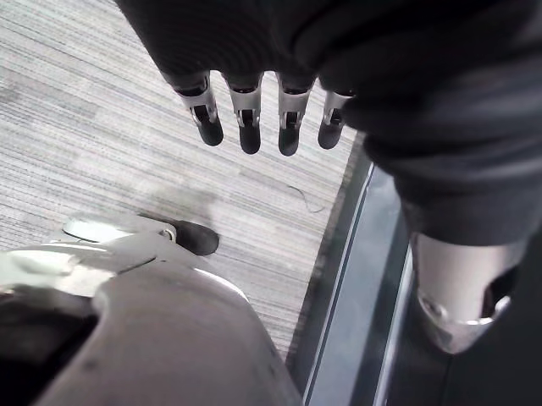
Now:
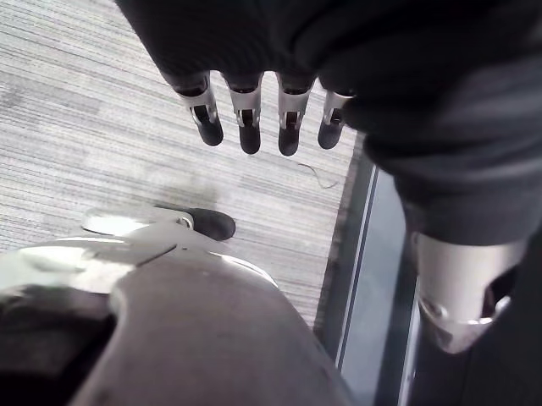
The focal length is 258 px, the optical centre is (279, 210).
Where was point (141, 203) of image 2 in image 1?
[126, 210]
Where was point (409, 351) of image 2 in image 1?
[380, 386]
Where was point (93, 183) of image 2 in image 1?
[79, 186]
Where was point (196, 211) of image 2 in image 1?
[181, 223]
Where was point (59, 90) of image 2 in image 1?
[58, 92]
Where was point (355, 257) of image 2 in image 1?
[334, 285]
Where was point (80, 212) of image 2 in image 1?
[61, 214]
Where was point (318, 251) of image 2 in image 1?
[300, 275]
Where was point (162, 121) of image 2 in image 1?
[157, 131]
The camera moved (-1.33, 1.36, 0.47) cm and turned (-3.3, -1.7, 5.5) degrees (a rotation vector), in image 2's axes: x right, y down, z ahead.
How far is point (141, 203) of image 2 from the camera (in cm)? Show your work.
Match in image 1: (126, 210)
Lens distortion: small
With the camera's turn undone = (126, 210) rotated by (3.3, 1.7, -5.5) degrees = (136, 209)
Parallax in y = 209 - 203 = 6 px, too small to triangulate
Depth by eye ≈ 54.2 cm
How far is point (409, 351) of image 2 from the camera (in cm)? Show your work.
Match in image 1: (380, 386)
Lens distortion: small
With the camera's turn undone = (380, 386) rotated by (3.3, 1.7, -5.5) degrees = (401, 357)
Parallax in x = 401 - 409 = -8 px, too small to triangulate
Depth by eye ≈ 52.0 cm
